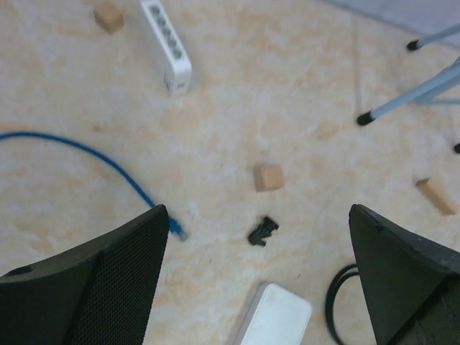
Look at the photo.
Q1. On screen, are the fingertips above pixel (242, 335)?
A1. yes

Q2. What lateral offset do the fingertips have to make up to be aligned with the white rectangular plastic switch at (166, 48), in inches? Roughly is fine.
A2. left: 4

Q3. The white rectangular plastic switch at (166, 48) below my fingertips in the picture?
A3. no

